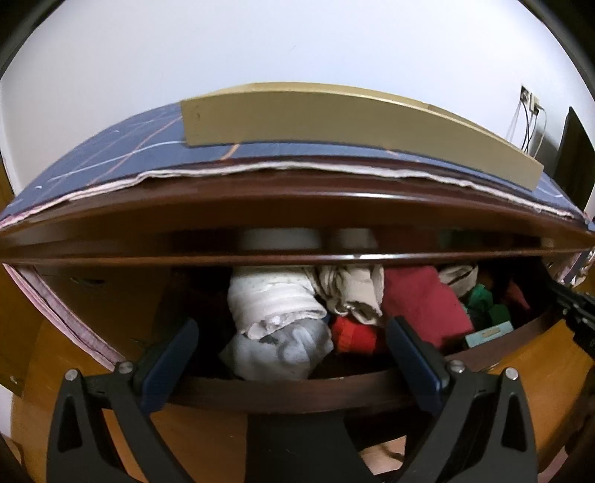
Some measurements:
The surface at (439, 311) is at a depth of 11 cm.
Along the optical axis, the surface at (353, 286) is offset behind the surface at (193, 160) by 3 cm.
Looking through the camera, the surface at (146, 381) is about 6 cm away.
The camera's distance to the surface at (445, 208) comes out to 9 cm.
The distance of the surface at (448, 103) from the surface at (445, 208) is about 72 cm.
Comparing the surface at (448, 103) with the surface at (242, 286), the nearer to the camera is the surface at (242, 286).
